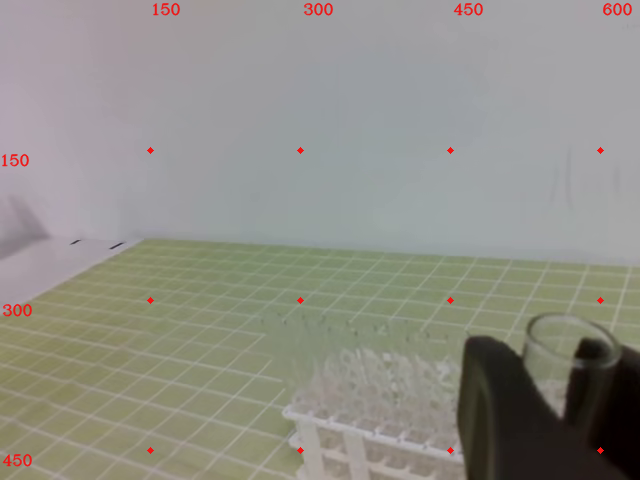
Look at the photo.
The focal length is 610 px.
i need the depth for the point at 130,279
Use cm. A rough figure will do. Roughly 98 cm
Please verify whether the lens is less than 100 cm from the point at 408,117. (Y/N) Y
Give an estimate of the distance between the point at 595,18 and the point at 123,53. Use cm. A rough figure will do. Roughly 70 cm
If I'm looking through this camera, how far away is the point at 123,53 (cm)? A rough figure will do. Roughly 99 cm
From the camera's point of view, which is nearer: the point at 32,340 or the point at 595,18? The point at 595,18
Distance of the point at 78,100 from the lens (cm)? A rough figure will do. Roughly 109 cm
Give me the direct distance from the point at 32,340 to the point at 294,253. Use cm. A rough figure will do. Roughly 40 cm
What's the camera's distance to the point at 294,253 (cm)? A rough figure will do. Roughly 97 cm
